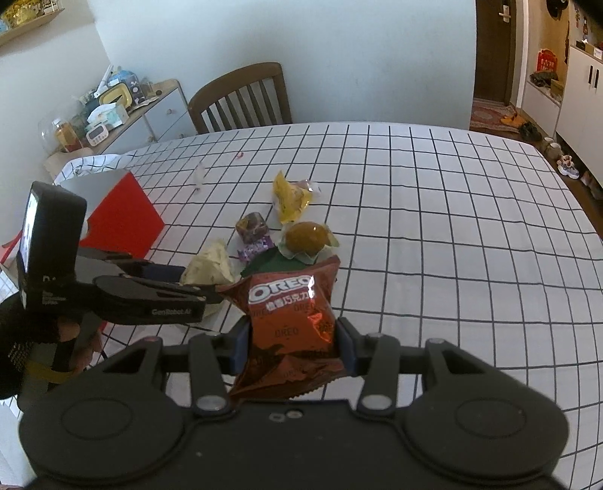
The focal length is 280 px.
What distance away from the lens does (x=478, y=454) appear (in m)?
0.034

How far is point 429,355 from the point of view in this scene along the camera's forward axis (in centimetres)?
7.8

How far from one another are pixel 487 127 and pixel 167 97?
7.472ft

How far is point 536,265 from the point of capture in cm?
23.7

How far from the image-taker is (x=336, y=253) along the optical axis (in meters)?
0.304

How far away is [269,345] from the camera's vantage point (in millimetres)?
125

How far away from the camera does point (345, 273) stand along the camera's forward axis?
0.287m

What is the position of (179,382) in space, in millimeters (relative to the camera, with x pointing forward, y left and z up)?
(241, 116, -124)

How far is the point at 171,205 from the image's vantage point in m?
0.426

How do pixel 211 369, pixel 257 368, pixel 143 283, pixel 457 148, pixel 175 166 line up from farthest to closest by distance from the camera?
1. pixel 175 166
2. pixel 457 148
3. pixel 143 283
4. pixel 257 368
5. pixel 211 369

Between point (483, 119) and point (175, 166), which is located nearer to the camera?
point (175, 166)

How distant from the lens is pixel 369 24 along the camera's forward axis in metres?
0.742

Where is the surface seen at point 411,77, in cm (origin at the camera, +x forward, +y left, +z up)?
(87.8, -45.7, 71.6)

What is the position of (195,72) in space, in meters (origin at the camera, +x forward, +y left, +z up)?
(0.991, 0.450, 0.821)

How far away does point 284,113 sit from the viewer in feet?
3.623

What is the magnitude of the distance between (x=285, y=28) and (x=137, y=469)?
119.5cm

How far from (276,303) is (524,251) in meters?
0.305

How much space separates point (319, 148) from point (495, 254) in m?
0.315

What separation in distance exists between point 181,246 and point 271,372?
28.5 centimetres

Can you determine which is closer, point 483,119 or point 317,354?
point 317,354

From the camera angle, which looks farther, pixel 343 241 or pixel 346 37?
pixel 346 37

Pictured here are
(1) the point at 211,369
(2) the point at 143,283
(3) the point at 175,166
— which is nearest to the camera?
(1) the point at 211,369

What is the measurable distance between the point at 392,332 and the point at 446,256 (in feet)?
0.354
